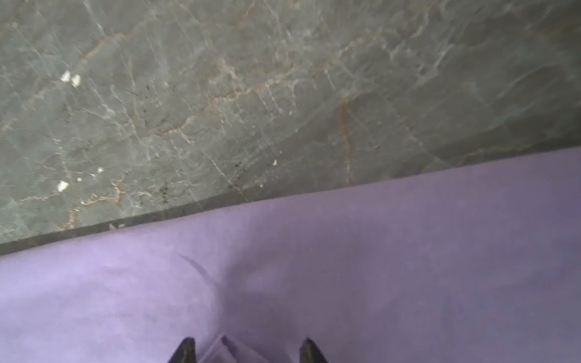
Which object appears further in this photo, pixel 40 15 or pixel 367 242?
pixel 40 15

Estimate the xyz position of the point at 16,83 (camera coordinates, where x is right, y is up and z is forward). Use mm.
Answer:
(-155, 52, 129)

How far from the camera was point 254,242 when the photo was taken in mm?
105

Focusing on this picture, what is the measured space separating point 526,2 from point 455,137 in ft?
0.144

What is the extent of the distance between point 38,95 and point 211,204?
11.7 centimetres

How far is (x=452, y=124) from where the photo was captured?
103mm

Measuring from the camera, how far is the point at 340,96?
108mm

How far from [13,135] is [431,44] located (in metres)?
0.207

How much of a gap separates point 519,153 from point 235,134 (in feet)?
0.325

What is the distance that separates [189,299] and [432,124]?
0.115m

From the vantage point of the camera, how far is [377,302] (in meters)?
0.100

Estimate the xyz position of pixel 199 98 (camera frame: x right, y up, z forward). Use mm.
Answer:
(-42, 34, 115)

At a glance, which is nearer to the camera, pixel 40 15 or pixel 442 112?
pixel 442 112

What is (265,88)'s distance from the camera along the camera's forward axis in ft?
0.368

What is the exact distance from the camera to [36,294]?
0.115 meters

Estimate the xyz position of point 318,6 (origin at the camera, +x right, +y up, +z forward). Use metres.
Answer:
(0.010, 0.064, 0.112)

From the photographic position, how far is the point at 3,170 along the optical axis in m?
0.127

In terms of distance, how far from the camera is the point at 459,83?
10.4 cm

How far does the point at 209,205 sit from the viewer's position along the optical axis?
111 millimetres

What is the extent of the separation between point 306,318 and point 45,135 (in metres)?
0.158

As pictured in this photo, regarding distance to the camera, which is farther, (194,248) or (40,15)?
(40,15)
